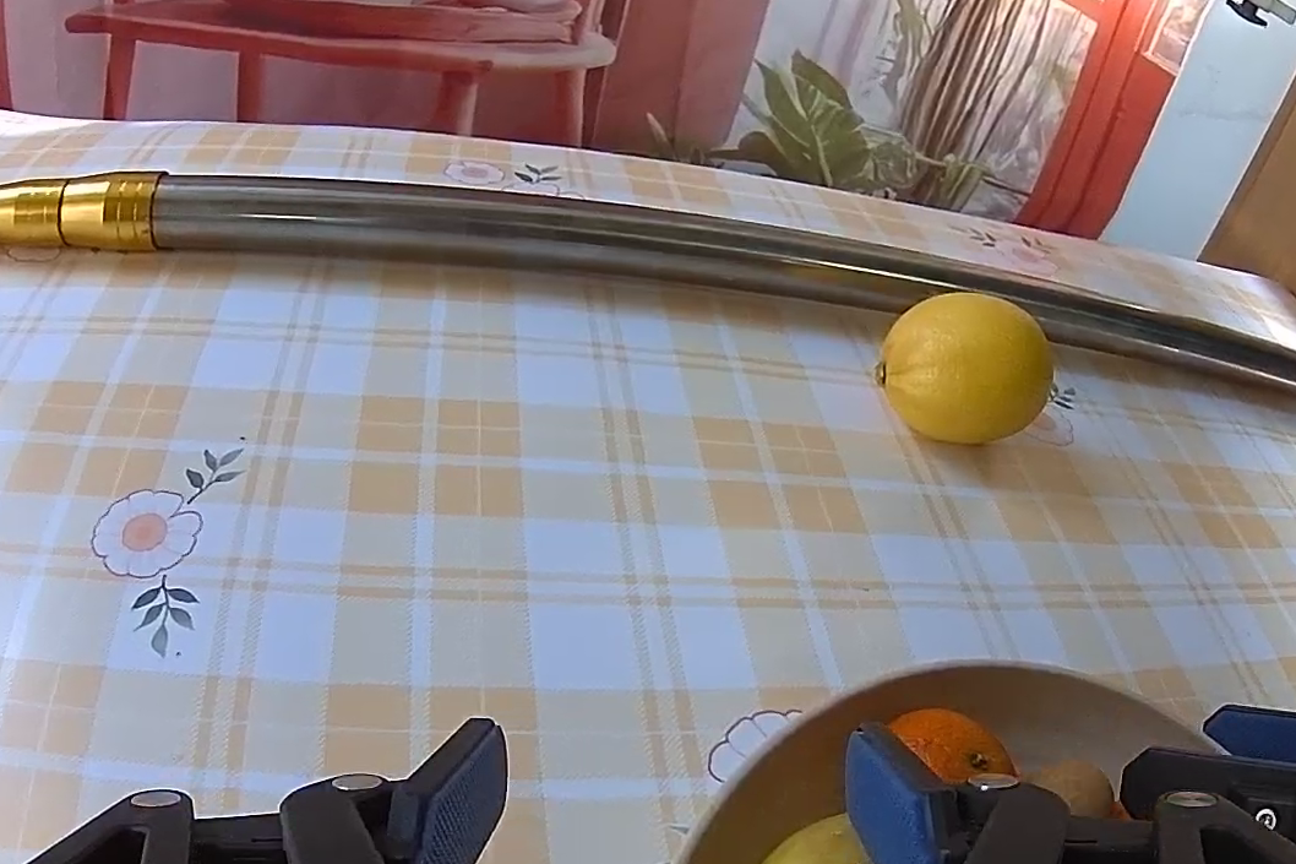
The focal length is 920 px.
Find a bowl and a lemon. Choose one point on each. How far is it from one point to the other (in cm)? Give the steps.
Bowl: pixel (1052, 713), depth ≈ 21.6 cm
Lemon: pixel (964, 365), depth ≈ 28.7 cm
Gap across the image ≈ 10.0 cm
Depth gap = 28.7 − 21.6 = 7.1 cm
Distance = √(gap across the image² + depth gap²) = √(10.0² + 7.1²) = 12.3 cm
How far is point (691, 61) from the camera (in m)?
0.679
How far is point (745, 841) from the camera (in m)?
0.173
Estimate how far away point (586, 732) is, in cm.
20.9
